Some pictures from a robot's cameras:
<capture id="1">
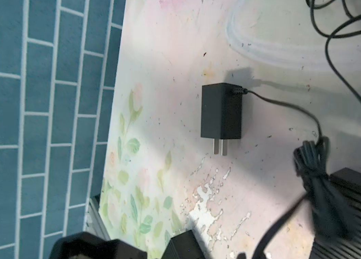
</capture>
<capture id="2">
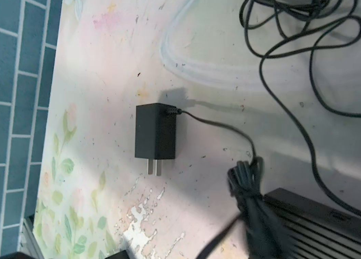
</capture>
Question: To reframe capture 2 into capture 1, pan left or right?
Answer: left

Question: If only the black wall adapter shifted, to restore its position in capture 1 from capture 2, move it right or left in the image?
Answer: right

